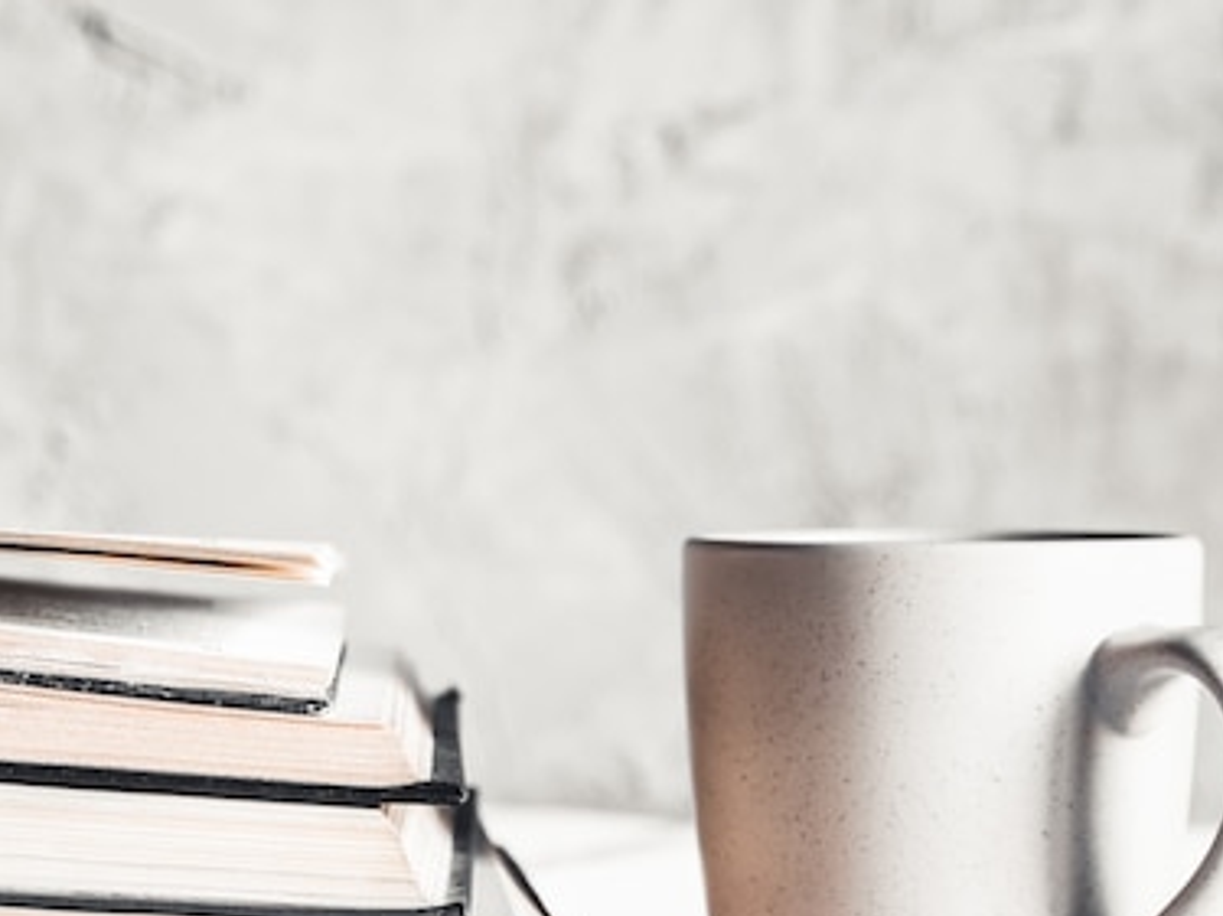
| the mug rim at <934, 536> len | 4 inches. |
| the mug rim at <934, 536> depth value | 25 inches. |
